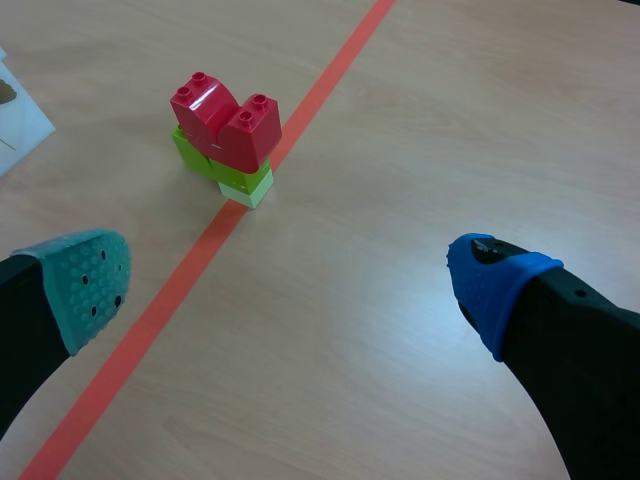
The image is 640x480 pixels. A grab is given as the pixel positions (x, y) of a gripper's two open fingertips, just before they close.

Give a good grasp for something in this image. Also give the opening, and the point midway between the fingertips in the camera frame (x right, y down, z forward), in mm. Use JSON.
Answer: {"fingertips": [[171, 115], [280, 157]], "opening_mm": 90, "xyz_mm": [-71, -71, 271]}

